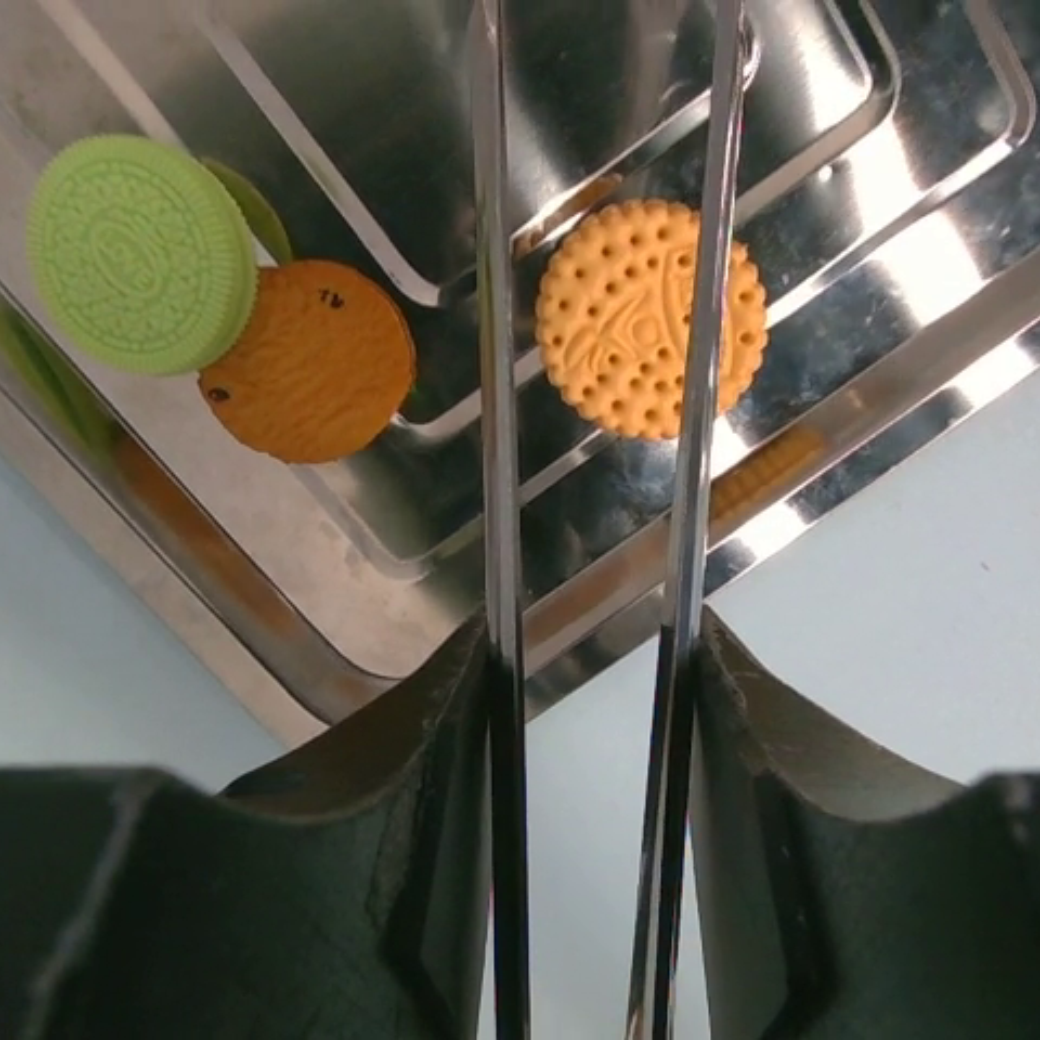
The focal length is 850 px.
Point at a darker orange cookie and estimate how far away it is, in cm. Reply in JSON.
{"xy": [313, 365], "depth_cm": 17.4}
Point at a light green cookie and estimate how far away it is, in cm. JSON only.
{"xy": [139, 252], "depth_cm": 15.9}
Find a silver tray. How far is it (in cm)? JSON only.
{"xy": [1032, 261], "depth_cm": 18.9}
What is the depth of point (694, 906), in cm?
23.3
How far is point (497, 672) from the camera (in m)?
0.13
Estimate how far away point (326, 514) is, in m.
0.19
